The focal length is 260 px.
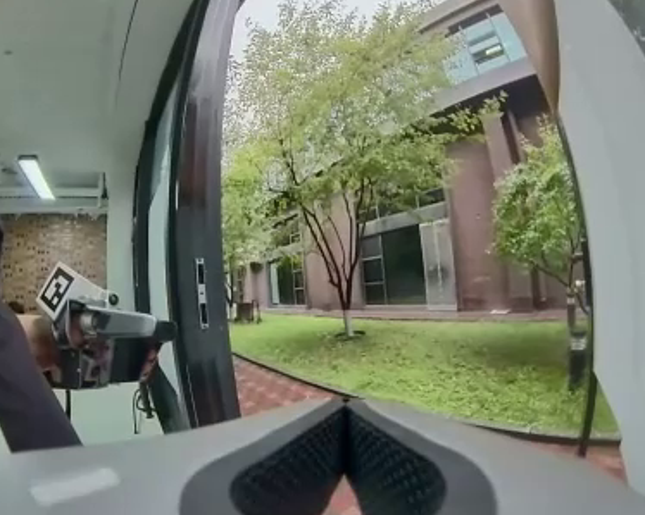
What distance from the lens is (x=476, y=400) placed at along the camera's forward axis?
180.8 centimetres

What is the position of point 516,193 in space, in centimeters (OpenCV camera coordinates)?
(232.7, -81.3, 263.7)

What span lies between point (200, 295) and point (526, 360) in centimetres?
331.6

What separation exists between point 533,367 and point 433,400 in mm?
1258

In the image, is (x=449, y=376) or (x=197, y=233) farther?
(x=449, y=376)

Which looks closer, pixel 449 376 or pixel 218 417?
pixel 218 417

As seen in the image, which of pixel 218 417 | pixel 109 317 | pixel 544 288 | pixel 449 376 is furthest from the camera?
pixel 544 288

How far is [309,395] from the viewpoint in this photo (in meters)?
2.634

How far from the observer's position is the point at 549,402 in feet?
4.680

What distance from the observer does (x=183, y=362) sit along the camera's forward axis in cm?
54.9

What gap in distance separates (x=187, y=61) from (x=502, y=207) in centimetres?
341.6

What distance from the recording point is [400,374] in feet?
8.933

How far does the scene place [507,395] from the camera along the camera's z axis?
1737mm

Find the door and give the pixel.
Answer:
(637, 273)

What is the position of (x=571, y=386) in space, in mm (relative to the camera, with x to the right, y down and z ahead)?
(1968, 1014, 1388)

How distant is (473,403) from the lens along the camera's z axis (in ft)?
5.783

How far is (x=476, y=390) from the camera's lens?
197.4 cm

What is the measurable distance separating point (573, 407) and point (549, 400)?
216 mm
